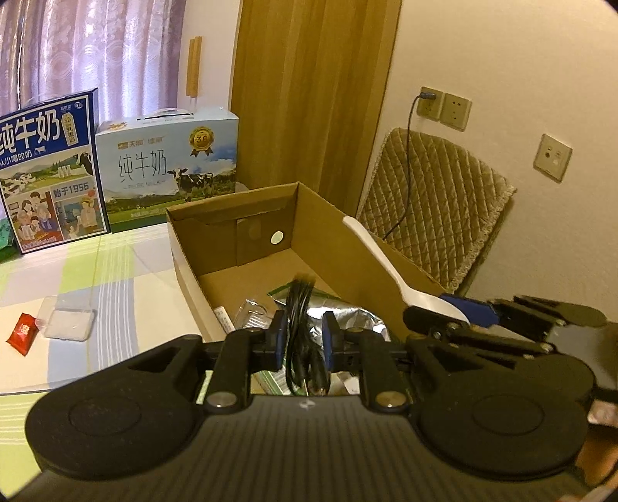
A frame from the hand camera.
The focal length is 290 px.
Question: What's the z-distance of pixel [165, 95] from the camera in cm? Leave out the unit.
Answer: 110.7

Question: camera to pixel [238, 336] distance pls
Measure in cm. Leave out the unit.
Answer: 9.8

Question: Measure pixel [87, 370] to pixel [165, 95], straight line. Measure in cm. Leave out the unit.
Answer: 127.8

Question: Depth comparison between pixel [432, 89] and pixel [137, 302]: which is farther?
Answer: pixel [432, 89]

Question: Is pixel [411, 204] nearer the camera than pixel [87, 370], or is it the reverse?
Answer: pixel [87, 370]

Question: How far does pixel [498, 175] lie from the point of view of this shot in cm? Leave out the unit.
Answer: 55.4

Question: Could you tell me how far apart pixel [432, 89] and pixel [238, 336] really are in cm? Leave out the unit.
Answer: 84.2

